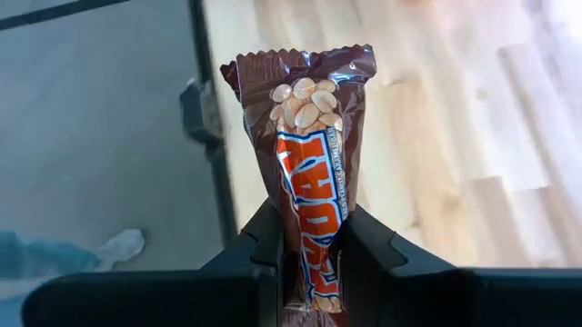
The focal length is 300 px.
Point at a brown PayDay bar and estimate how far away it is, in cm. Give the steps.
Pixel: (297, 87)
Endpoints: (297, 51), (312, 309)
Size in pixels = sqrt((312 - 297)^2 + (309 - 51)^2) = 258 px
Real size ≈ 7.2 cm
Depth = focal length * real size / size in pixels = 300 * 7.2 / 258 = 8.4 cm
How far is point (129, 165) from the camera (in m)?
0.349
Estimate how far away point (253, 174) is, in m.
0.329
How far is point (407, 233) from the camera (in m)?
0.299
